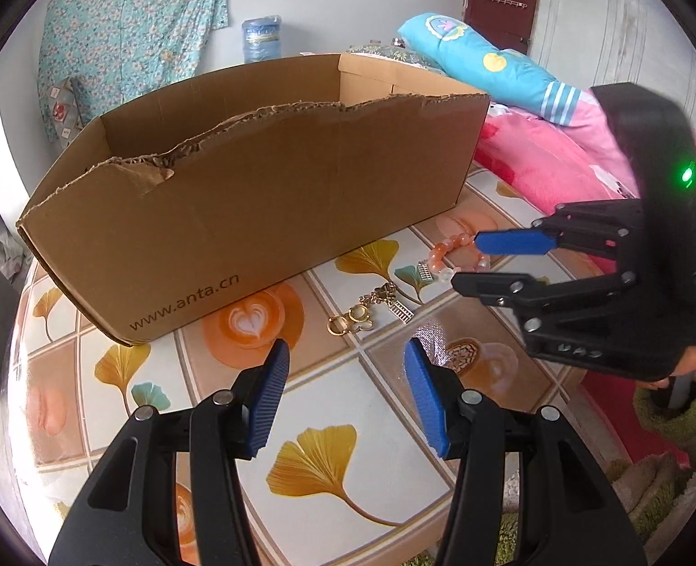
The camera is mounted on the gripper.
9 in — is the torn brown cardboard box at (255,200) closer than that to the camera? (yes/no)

yes

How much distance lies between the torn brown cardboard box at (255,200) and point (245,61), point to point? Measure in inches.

approx 73.8 in

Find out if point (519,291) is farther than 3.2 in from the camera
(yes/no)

yes

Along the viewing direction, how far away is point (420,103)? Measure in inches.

5.1 in from the camera.

